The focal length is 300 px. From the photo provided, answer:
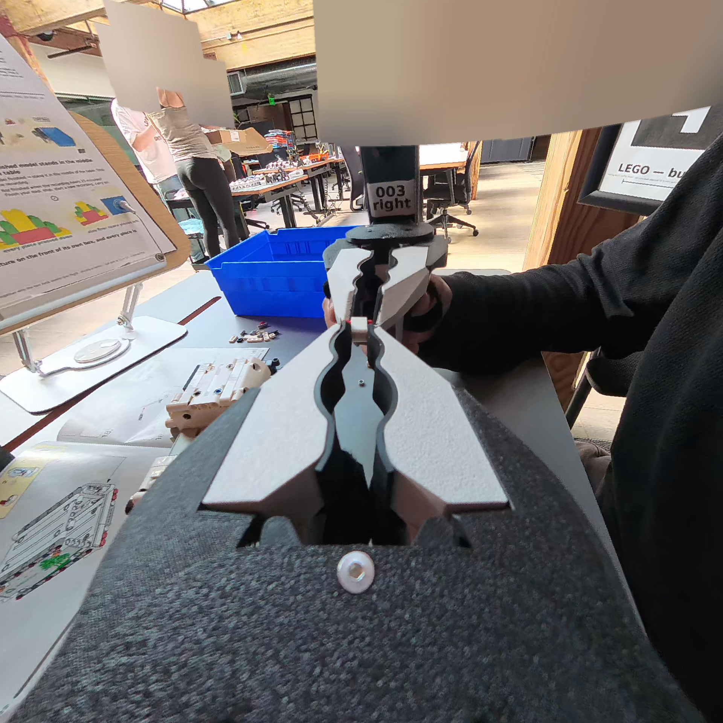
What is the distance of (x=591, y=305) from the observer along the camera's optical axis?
350 mm

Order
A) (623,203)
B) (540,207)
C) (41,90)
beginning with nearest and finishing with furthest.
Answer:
(41,90), (623,203), (540,207)

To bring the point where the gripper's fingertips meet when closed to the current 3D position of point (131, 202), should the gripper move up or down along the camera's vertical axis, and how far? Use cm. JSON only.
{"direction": "up", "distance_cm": 21.9}

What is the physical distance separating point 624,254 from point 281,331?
44.5 cm

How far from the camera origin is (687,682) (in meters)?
0.173

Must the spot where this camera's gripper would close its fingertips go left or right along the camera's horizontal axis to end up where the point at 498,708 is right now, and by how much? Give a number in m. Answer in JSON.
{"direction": "right", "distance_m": 0.017}

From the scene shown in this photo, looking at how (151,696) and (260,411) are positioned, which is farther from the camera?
(260,411)

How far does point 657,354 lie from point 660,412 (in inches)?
1.80

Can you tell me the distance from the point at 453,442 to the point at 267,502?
4.7 centimetres

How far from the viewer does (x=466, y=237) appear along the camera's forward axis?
3284 millimetres

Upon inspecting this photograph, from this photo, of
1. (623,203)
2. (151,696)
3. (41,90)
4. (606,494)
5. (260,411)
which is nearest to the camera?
(151,696)

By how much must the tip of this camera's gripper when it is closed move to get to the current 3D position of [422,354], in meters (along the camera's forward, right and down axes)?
(0.199, 0.071, 0.007)

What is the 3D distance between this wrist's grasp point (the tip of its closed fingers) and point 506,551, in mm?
112

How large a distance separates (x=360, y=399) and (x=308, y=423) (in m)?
0.271

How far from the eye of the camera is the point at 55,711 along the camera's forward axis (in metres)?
0.039

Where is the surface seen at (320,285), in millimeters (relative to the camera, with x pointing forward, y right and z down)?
(479, -65, -119)

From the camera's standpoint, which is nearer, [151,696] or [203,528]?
[151,696]

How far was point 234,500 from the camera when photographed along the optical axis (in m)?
0.064

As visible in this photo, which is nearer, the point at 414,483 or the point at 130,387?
the point at 414,483

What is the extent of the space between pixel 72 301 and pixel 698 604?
612 mm

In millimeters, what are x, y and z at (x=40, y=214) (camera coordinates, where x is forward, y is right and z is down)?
(366, -388, -177)

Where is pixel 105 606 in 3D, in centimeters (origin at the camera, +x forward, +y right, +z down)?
(4.9, -4.1, 3.9)

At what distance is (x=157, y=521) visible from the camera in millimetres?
61

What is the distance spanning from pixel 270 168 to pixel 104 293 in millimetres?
4032

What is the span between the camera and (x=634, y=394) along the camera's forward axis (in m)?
0.262

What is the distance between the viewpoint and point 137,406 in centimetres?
36.6

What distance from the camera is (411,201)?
253 mm
